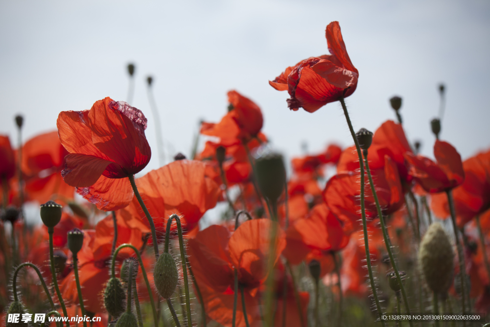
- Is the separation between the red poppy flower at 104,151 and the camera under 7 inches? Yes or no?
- no
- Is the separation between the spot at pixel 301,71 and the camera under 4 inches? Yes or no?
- no
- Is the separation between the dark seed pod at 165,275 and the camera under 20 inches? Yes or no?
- yes
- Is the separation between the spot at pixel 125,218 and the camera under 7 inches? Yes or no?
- no
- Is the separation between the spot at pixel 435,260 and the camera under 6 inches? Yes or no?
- no
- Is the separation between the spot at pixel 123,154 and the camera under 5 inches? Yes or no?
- no
